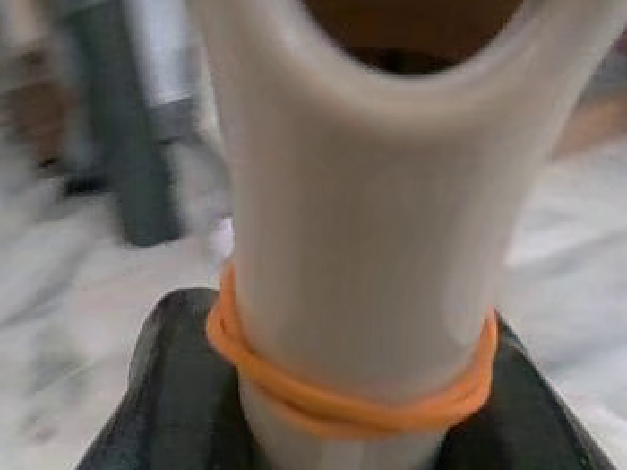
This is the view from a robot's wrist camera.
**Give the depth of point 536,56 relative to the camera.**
Somewhere near 7.6 centimeters.

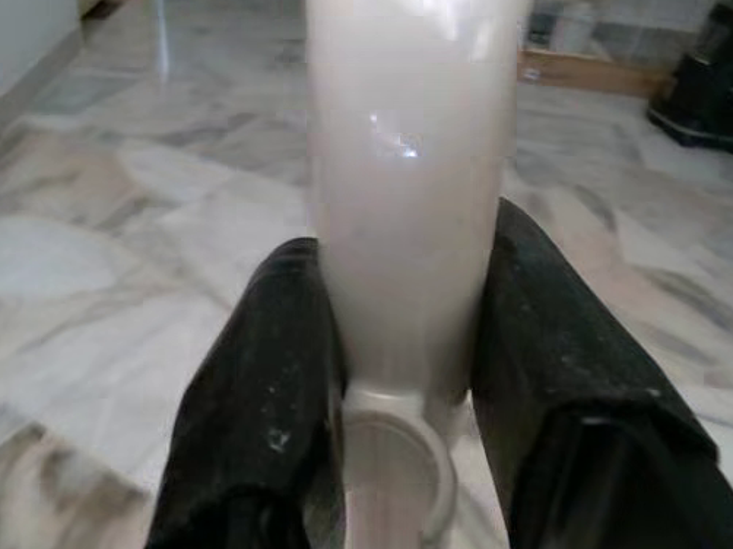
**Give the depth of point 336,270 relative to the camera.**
Somewhere near 7.1 centimeters.

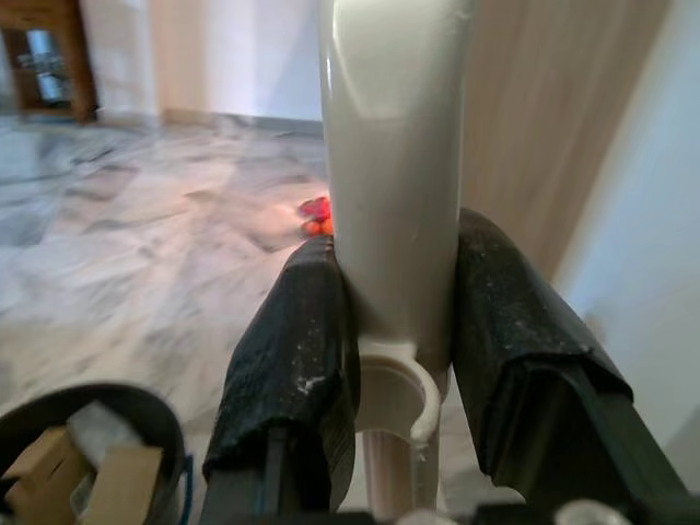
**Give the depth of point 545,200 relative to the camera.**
Somewhere near 100.6 centimeters.

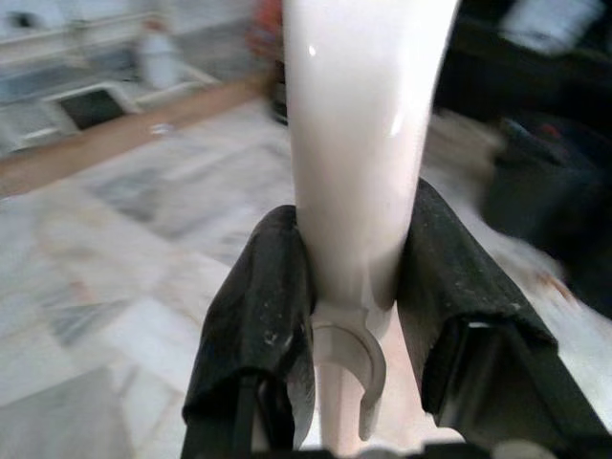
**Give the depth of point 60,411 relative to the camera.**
Somewhere near 78.6 centimeters.

